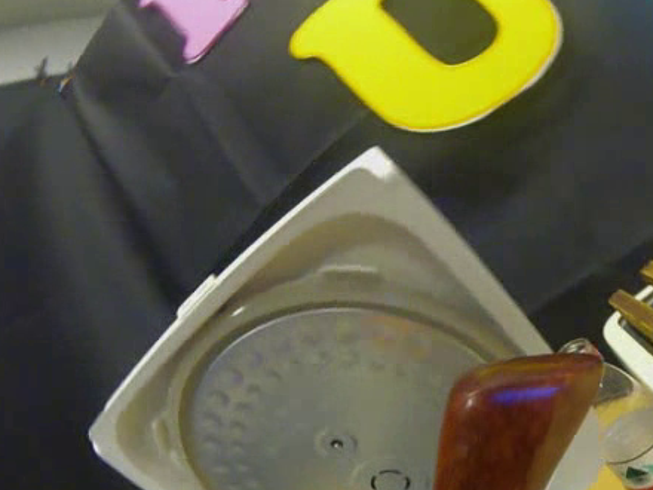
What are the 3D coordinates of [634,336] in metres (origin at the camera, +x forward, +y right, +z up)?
(0.319, 0.244, -0.077)

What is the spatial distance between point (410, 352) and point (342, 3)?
23.30 inches

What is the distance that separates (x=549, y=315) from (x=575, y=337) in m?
0.05

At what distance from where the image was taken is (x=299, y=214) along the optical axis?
17.5 centimetres

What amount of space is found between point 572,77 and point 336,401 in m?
0.49

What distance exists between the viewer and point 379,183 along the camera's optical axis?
6.61 inches

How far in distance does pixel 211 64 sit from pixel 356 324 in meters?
0.67

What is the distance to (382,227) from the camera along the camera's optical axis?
174 millimetres

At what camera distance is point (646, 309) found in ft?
0.94

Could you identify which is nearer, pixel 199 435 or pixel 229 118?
pixel 199 435

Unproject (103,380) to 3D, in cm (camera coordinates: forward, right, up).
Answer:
(78.8, -43.1, -24.5)

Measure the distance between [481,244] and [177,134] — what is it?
1.692ft

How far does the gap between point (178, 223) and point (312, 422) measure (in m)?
0.61

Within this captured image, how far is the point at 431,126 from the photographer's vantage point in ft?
1.84

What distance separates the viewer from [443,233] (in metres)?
0.17

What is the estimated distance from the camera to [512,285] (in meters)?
0.55

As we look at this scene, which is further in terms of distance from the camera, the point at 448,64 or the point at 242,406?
the point at 448,64

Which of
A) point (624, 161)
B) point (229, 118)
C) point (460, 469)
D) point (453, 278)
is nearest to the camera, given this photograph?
point (460, 469)

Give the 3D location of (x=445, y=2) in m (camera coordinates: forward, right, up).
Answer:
(0.529, 0.116, 0.357)

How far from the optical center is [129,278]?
744 mm

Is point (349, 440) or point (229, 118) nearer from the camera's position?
point (349, 440)

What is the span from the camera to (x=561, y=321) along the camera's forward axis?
0.53 m

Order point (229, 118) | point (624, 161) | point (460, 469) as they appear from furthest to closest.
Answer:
1. point (229, 118)
2. point (624, 161)
3. point (460, 469)
